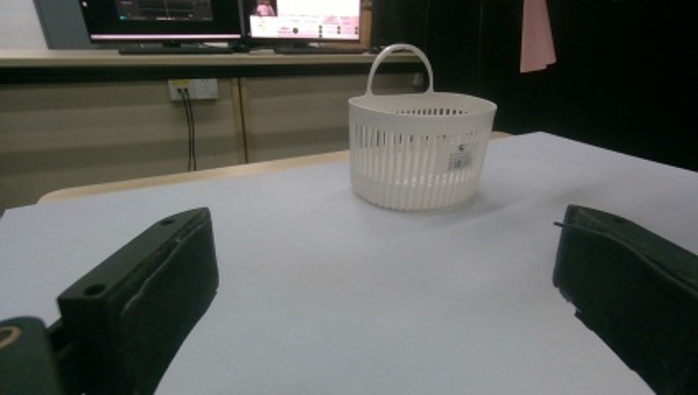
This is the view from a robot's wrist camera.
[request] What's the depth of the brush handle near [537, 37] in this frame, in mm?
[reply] The brush handle near [537, 37] sits about 324 mm away.
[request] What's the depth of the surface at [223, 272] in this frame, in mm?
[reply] The surface at [223, 272] sits about 272 mm away.
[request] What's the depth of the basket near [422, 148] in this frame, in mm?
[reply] The basket near [422, 148] sits about 335 mm away.
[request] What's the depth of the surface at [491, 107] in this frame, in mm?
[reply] The surface at [491, 107] sits about 384 mm away.
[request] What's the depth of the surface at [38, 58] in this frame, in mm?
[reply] The surface at [38, 58] sits about 1093 mm away.
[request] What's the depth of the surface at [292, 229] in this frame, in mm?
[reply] The surface at [292, 229] sits about 331 mm away.
